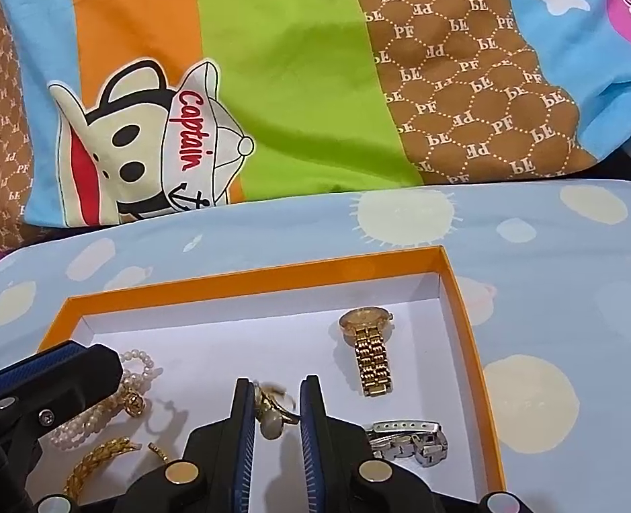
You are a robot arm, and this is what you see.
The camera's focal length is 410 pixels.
The distance between the lens and the spot at pixel column 464, row 360 is 14.5 centimeters.
In camera coordinates, the spot at pixel column 550, row 108 has a depth of 26.2 centimeters.
Comparing how far the spot at pixel column 263, row 353 and the spot at pixel column 63, row 200 are from the camera, the farther is the spot at pixel column 63, row 200.
Between the spot at pixel column 464, row 360 and the spot at pixel column 263, row 353, the distance is 9.3 centimeters.
The distance between the lens and the spot at pixel column 283, row 306 is 20.2 centimeters.
Looking through the camera, the spot at pixel column 273, row 277 is about 19.5 centimeters away.
Relative to the camera, the spot at pixel column 343, row 282 sits at a depth of 19.4 centimeters.
The direct distance between the spot at pixel column 343, row 282 and the spot at pixel column 63, row 200 works out to 34.4 centimeters.
